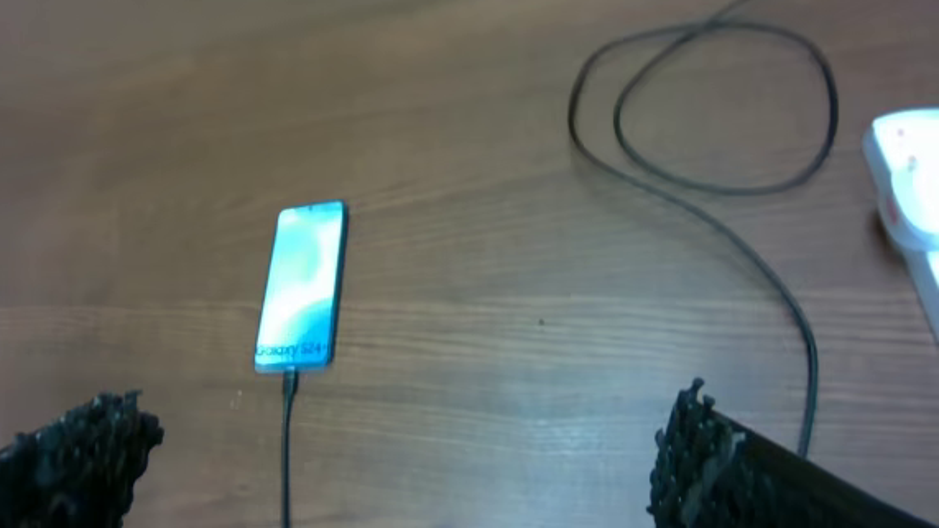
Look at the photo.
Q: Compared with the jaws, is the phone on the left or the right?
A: Left
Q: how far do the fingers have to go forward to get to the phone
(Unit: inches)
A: 13.3 inches
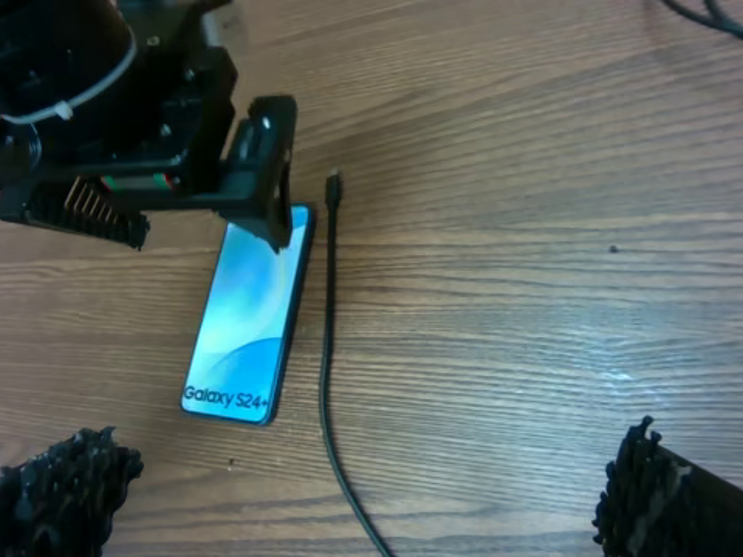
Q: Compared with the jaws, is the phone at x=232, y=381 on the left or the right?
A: Left
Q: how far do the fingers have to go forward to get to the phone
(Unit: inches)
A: 8.1 inches
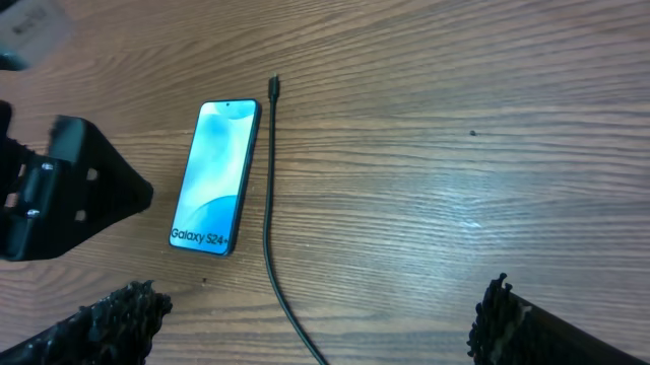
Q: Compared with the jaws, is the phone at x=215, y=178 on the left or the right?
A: Left
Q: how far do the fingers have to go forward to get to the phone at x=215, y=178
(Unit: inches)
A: 8.8 inches
